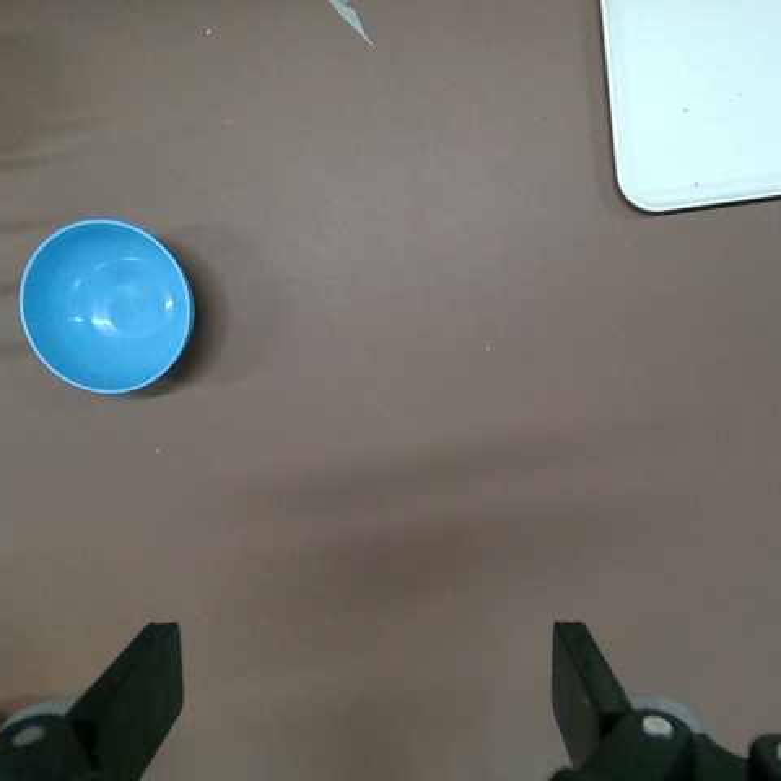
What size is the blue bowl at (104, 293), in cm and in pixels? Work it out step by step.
Actual span ≈ 13.2 cm
Edges: (42, 243), (168, 369)
Apparent span = √((168 − 42)² + (369 − 243)²) = 178 px
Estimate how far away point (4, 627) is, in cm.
57.8
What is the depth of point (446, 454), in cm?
55.2
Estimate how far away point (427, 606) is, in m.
0.569
